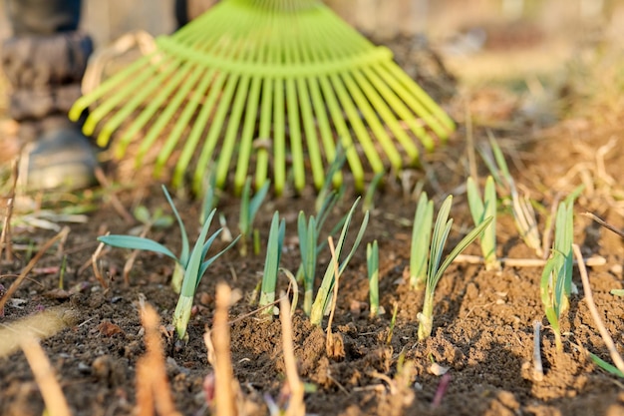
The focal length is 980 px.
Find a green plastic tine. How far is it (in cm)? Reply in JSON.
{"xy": [198, 127], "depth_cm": 113.4}
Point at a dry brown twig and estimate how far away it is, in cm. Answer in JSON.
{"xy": [334, 338], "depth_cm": 73.5}
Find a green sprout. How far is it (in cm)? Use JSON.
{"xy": [183, 262], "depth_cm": 82.4}
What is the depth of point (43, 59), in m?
1.186
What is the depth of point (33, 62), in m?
1.190
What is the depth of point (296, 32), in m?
1.237
